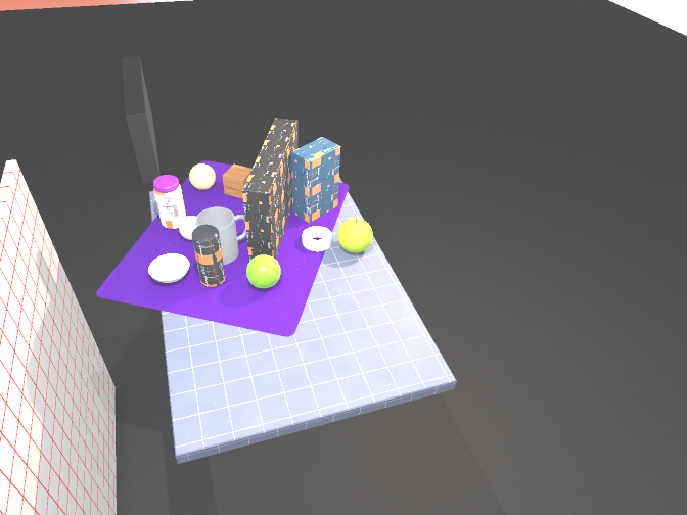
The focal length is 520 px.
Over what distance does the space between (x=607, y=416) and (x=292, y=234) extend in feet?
4.40

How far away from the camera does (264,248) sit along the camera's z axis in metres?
1.12

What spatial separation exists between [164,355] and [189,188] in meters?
0.82

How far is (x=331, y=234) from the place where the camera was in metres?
1.21

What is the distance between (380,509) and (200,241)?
3.373 ft

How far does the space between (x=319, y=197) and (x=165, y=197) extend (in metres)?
0.35

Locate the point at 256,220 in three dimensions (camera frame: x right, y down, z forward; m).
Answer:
(-0.181, -0.078, 1.068)

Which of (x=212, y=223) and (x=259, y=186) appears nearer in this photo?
(x=259, y=186)

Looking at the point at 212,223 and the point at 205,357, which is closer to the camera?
the point at 205,357

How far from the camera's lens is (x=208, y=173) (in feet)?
4.29

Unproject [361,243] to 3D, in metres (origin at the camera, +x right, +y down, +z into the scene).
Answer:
(0.039, -0.031, 1.151)

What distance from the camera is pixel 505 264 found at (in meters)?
2.38

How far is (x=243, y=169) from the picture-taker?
4.343ft

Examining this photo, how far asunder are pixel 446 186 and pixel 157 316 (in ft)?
5.36

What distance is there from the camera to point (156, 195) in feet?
3.80

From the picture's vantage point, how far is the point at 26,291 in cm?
108.2

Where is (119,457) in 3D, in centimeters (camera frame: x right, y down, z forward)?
(-70.7, 62.9, 161.5)

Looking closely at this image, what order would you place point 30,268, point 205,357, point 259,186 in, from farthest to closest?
point 30,268 → point 259,186 → point 205,357

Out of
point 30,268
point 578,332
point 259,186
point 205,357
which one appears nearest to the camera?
point 205,357

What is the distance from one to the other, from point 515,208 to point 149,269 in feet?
6.86

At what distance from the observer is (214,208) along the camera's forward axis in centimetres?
113.1

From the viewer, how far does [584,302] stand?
222.2cm
